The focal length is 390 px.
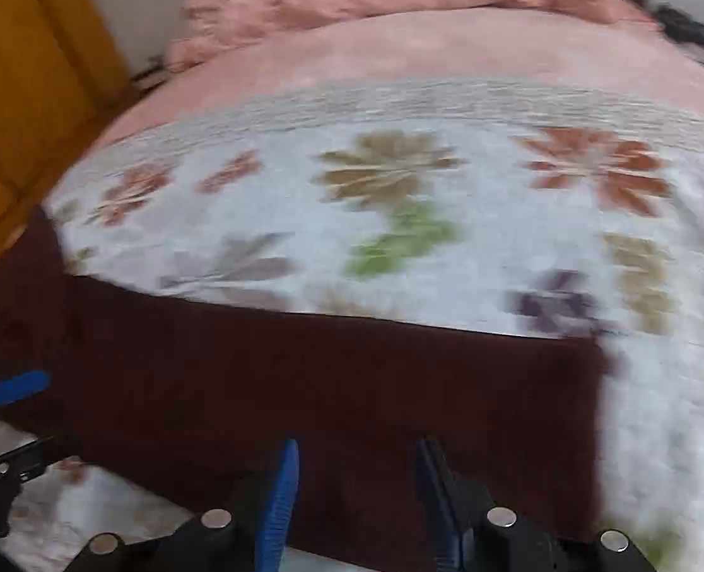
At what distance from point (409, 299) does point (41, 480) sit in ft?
1.168

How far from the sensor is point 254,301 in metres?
0.292

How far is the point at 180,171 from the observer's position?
50.1 cm

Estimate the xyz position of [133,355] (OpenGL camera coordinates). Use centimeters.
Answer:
(-18.4, -5.2, -28.4)

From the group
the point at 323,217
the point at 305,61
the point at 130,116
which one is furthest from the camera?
the point at 130,116

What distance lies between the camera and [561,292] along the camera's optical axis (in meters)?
0.229

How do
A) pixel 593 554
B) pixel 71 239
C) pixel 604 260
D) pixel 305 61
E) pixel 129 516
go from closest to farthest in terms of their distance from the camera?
1. pixel 593 554
2. pixel 129 516
3. pixel 604 260
4. pixel 71 239
5. pixel 305 61

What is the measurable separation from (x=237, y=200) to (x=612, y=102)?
1.569 ft

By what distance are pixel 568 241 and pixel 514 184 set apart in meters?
0.078

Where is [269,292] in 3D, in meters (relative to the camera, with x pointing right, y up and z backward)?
(-0.064, -0.004, -0.294)

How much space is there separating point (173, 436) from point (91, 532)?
0.352 feet

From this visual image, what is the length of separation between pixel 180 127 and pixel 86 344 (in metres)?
0.507

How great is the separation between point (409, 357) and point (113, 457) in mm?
229

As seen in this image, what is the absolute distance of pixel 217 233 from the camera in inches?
14.41

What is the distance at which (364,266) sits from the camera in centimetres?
28.6

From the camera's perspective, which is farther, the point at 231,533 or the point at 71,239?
the point at 71,239

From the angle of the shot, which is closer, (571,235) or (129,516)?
(129,516)

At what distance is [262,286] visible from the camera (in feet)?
0.984

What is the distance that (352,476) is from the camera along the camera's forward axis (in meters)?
0.185

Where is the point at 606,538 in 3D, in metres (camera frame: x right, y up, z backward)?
(0.057, -0.053, -0.058)

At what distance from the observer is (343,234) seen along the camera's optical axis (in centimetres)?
31.6

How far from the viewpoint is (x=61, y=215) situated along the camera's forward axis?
605 millimetres

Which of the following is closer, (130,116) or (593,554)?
(593,554)
